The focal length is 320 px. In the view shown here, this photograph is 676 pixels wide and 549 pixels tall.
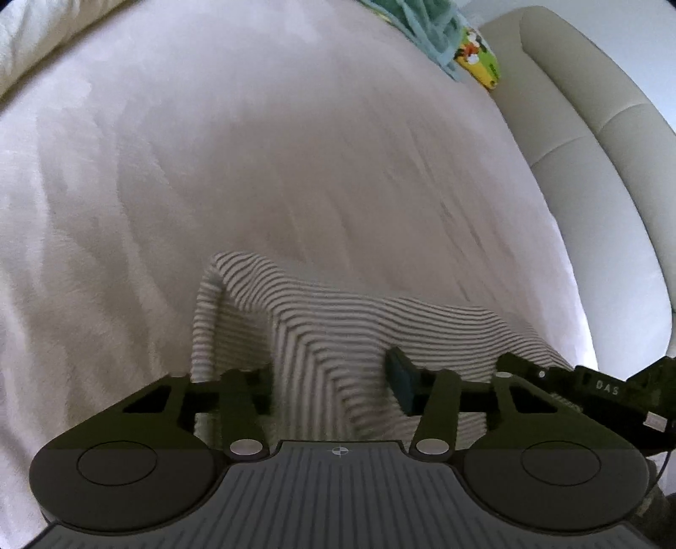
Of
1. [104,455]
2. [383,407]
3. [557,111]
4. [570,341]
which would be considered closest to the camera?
[104,455]

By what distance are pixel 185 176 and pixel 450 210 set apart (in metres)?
0.30

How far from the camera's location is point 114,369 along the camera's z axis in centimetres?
12.1

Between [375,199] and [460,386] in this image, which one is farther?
[375,199]

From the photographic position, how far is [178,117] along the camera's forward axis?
0.619ft

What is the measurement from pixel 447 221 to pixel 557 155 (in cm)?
83.3

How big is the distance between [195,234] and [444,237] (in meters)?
0.26

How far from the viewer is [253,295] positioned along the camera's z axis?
0.14 m

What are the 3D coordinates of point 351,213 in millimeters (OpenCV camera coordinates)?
(7, -57, 261)

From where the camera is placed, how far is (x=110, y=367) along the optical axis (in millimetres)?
120

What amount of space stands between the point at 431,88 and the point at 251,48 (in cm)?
42.5

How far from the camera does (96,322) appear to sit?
0.12 metres

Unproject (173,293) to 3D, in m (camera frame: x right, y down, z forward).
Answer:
(-0.091, 0.006, 0.153)

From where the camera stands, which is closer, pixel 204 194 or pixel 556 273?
pixel 204 194

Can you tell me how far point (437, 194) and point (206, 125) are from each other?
27.1cm

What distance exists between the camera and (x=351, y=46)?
41.5 cm

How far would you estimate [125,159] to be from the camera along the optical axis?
154 mm

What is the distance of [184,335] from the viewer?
0.15 metres

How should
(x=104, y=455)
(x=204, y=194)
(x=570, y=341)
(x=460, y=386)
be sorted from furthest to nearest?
(x=570, y=341), (x=204, y=194), (x=460, y=386), (x=104, y=455)

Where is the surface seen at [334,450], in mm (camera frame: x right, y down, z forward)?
(-2, 36, 61)

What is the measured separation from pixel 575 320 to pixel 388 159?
62.7cm

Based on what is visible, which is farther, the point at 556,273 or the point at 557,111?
the point at 557,111

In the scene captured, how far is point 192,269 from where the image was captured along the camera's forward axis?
6.45 inches
